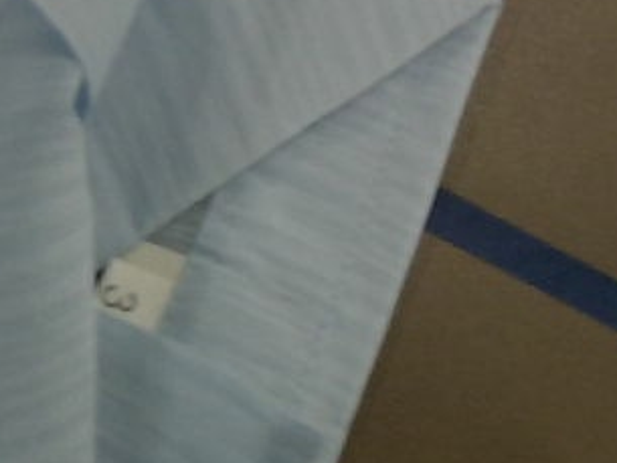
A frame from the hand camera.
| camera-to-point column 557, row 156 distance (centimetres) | 20 |
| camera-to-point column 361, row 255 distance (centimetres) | 18 |
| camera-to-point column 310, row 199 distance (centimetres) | 17 |
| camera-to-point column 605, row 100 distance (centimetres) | 20 |
